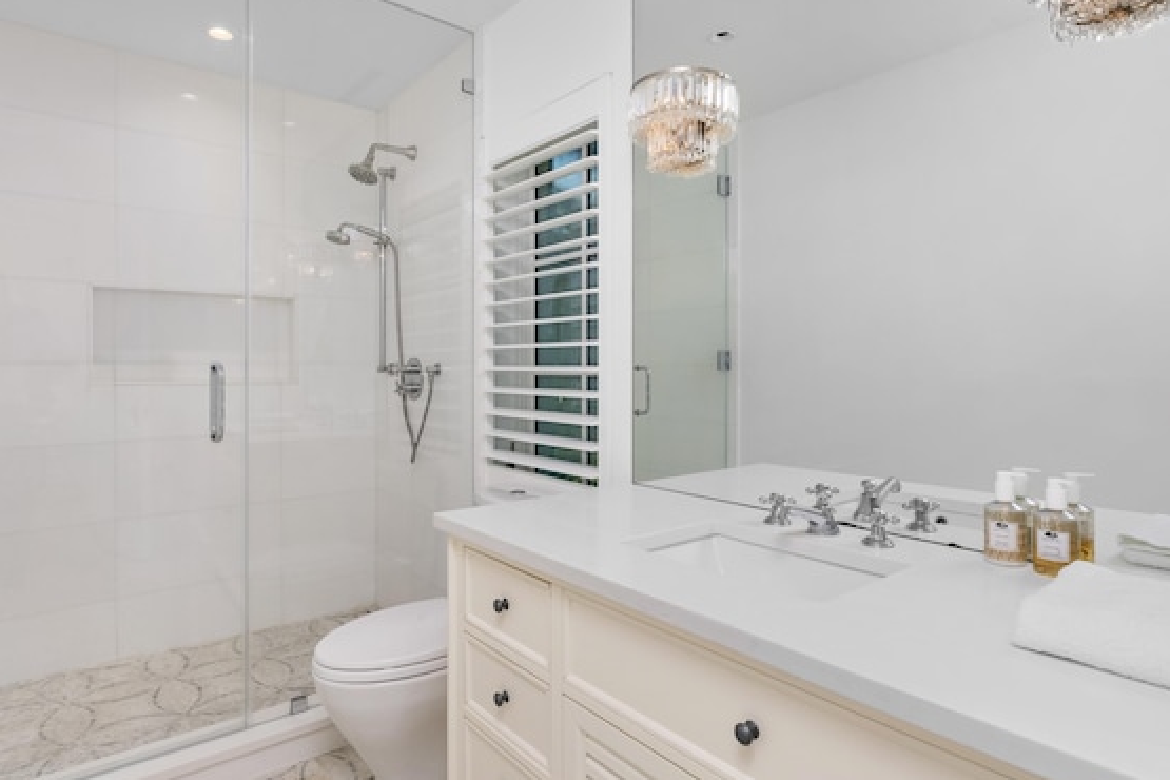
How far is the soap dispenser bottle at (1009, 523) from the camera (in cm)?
102.7
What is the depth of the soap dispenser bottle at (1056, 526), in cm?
96.3
